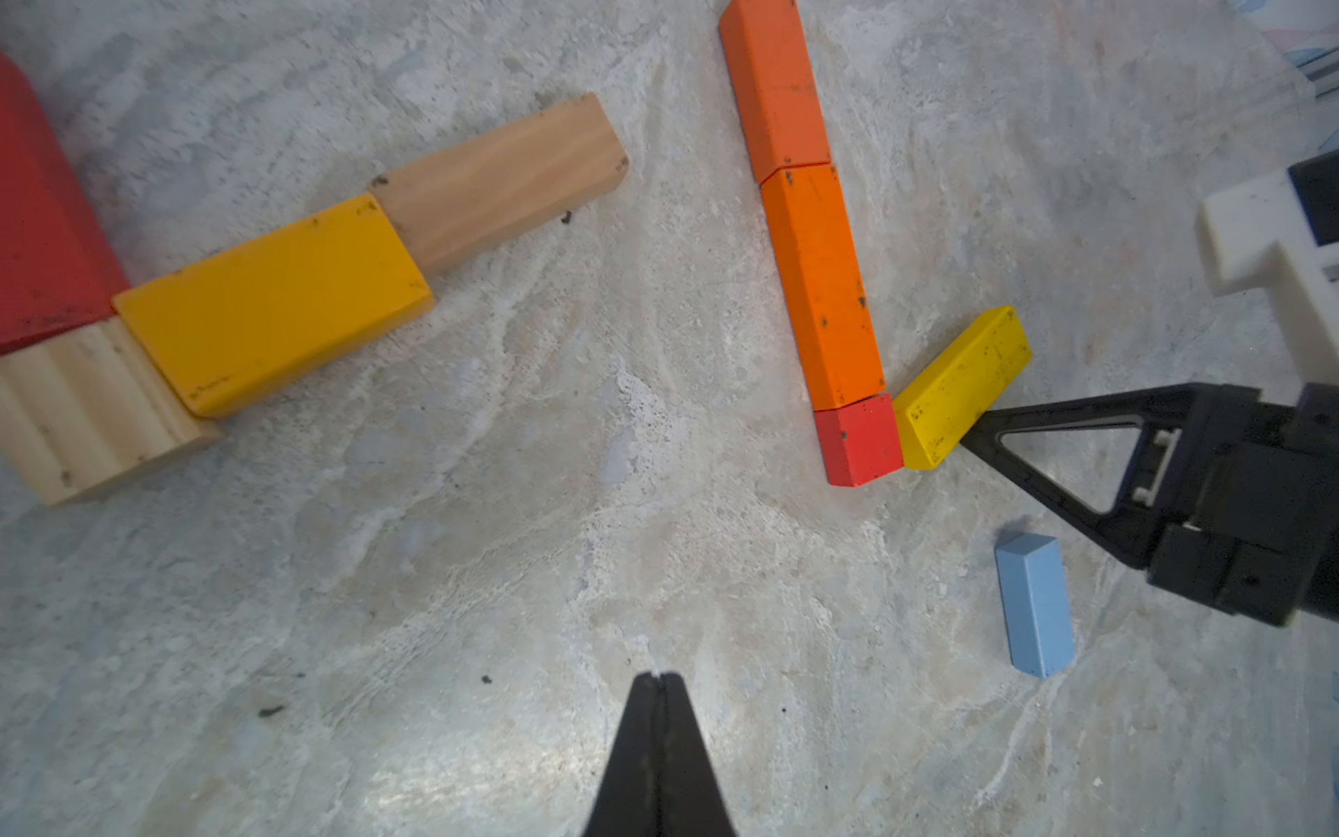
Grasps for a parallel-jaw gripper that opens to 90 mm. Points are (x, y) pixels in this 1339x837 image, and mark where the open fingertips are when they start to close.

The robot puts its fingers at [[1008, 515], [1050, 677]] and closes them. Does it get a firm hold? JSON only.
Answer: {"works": true}

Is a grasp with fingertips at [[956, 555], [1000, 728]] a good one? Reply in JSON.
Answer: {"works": false, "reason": "misses"}

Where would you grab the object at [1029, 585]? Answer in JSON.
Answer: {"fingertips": [[1005, 518], [1042, 684]]}

